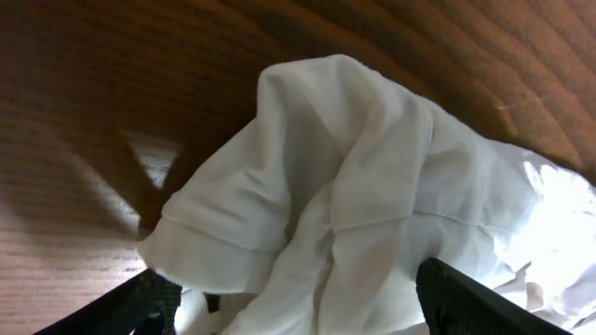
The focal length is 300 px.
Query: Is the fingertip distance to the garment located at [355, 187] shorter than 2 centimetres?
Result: No
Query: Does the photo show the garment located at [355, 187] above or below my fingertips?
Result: Above
